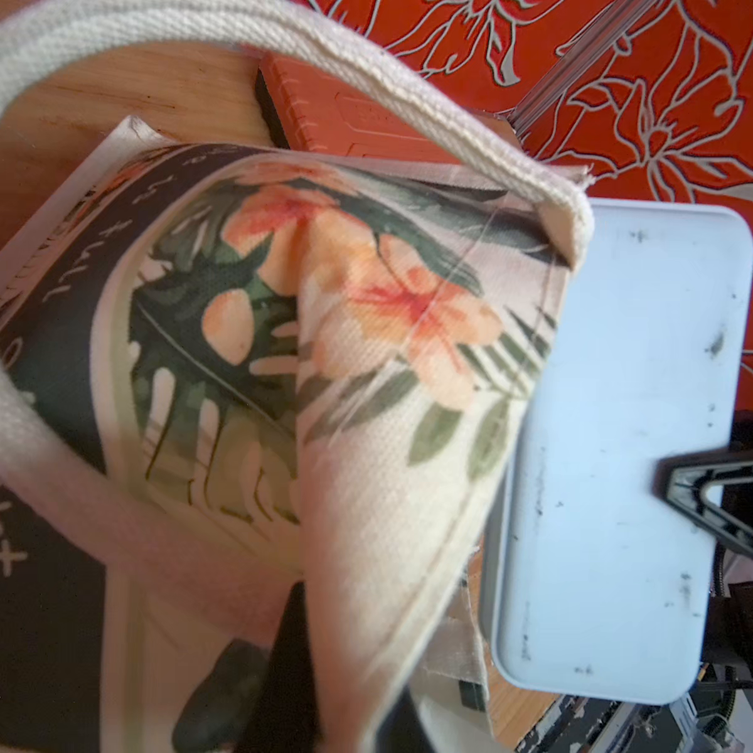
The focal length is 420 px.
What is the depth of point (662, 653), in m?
0.18
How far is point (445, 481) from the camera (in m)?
0.08
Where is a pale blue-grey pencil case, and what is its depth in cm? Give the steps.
Position in the image: (630, 424)
Edge pixels: (580, 695), (648, 202)
Apparent size = sqrt((648 - 580)^2 + (695 - 202)^2) = 498 px
True size: about 19.4 cm
Distance from the camera = focal length * true size / apparent size = 420 * 19.4 / 498 = 16.4 cm
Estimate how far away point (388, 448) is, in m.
0.08
